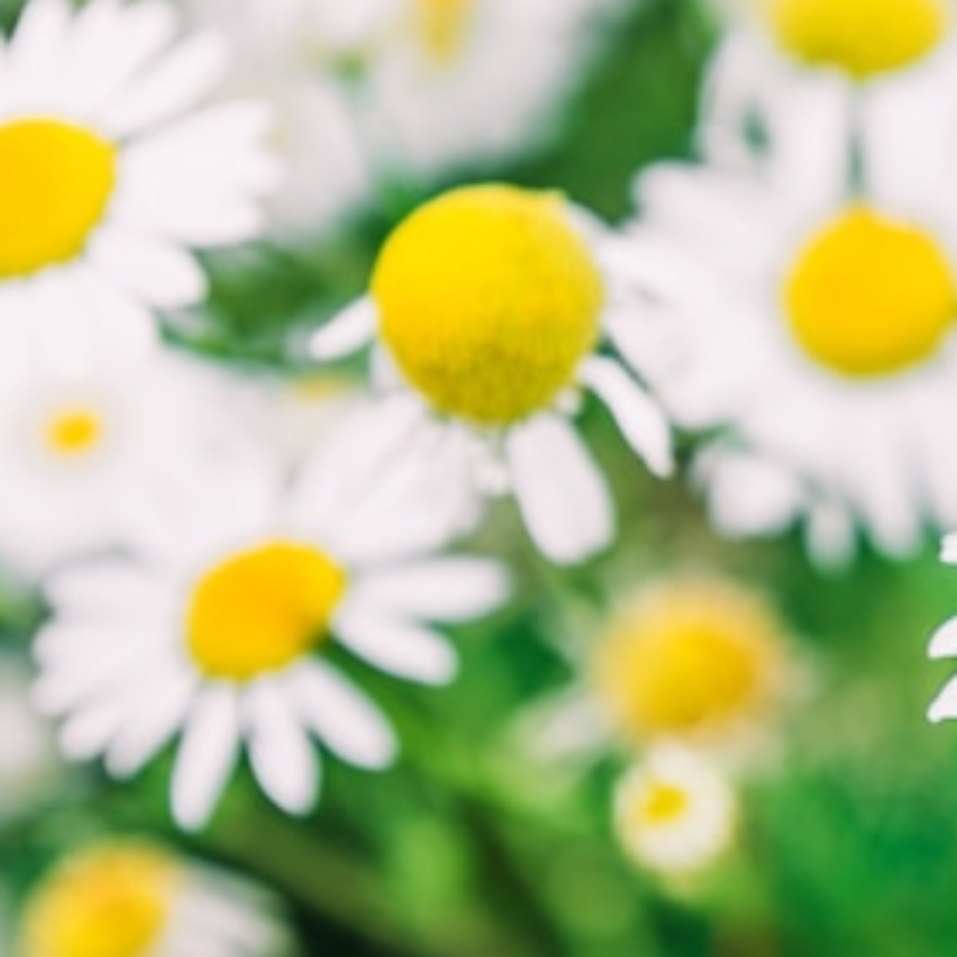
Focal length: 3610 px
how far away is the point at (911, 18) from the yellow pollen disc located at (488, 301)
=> ~52mm
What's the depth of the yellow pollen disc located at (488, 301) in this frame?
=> ~157mm
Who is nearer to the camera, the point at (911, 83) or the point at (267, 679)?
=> The point at (267, 679)
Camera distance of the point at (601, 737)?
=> ~200mm
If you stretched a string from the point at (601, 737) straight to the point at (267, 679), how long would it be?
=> ~31mm
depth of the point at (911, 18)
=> ~202mm
